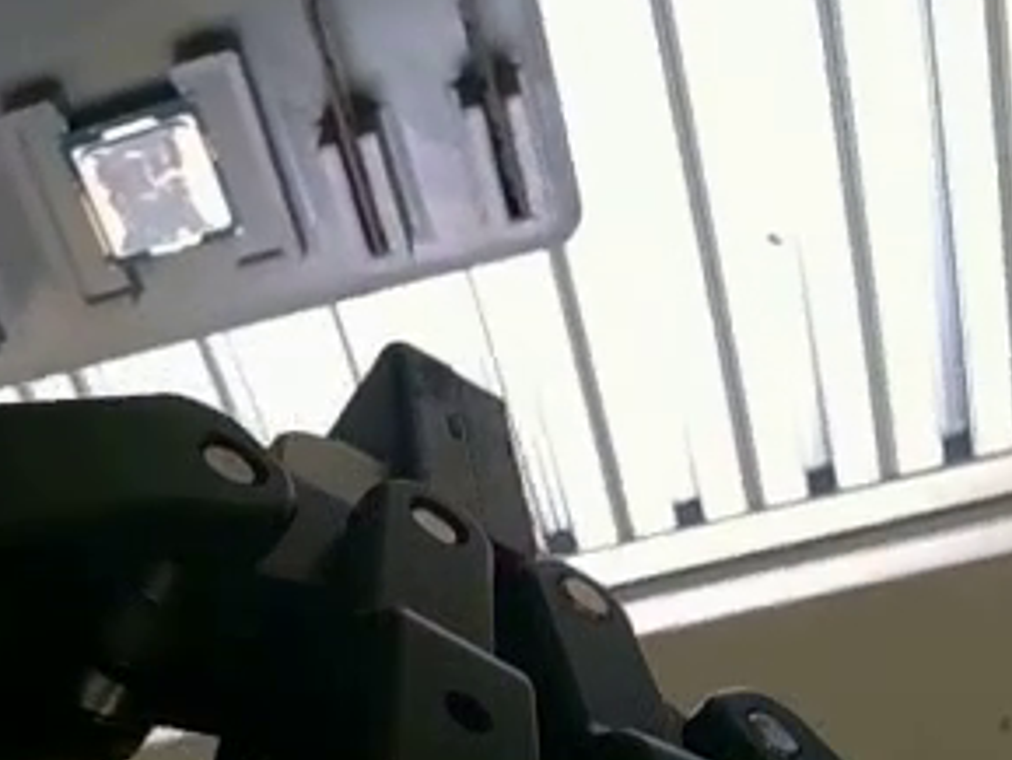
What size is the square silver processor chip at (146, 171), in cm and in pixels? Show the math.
Actual size ≈ 3.5 cm
Endpoints: (129, 120), (173, 253)
Size in pixels = sqrt((173 - 129)^2 + (253 - 120)^2) = 140 px
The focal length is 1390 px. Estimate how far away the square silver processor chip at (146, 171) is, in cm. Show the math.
Distance = focal length * actual size / size in pixels = 1390 * 3.5 / 140 = 34.8 cm
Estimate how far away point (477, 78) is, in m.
0.337
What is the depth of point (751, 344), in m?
0.389
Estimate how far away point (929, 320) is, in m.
0.385
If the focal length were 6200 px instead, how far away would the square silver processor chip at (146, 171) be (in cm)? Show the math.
Distance = focal length * actual size / size in pixels = 6200 * 3.5 / 140 = 155.0 cm
